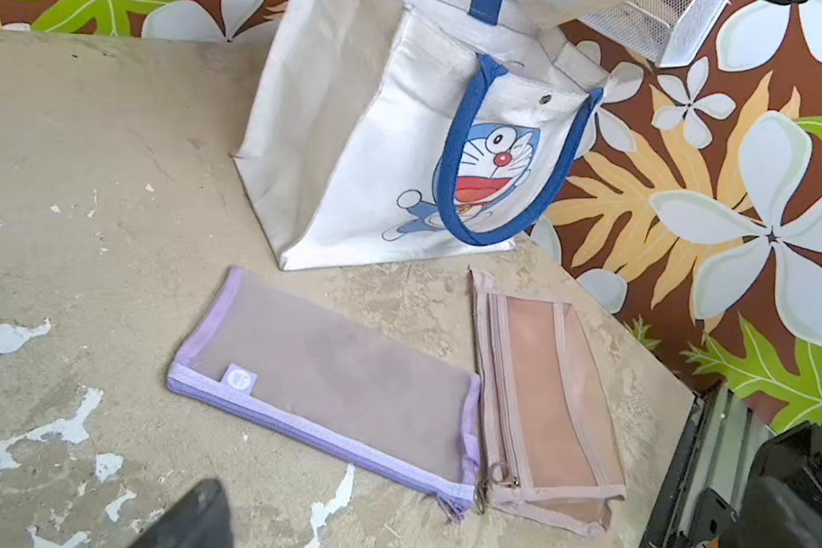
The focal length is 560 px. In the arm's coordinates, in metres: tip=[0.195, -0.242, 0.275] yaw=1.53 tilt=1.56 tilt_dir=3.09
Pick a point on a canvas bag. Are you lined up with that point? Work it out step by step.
Canvas bag: pixel (350, 137)
Going straight down, the gripper lands: below the image
Error right in the image ≈ -0.056 m
Error up in the image ≈ 0.350 m
Image right, in the arm's axes = (cos(yaw), sin(yaw)) = (cos(1.53), sin(1.53)) = (0.041, 0.999)
Image up, in the arm's axes = (-sin(yaw), cos(yaw)) = (-0.999, 0.041)
Move = error right × image right + error up × image up = -0.056 × (0.041, 0.999) + 0.350 × (-0.999, 0.041) = (-0.352, -0.042) m
Goal = tip + move = (0.195, -0.242) + (-0.352, -0.042) = (-0.157, -0.284) m
Distance to move = √((-0.352)² + (-0.042)²) = 0.354 m
Lined up (within 0.02 m)? 0.354 ≥ 0.02, so no
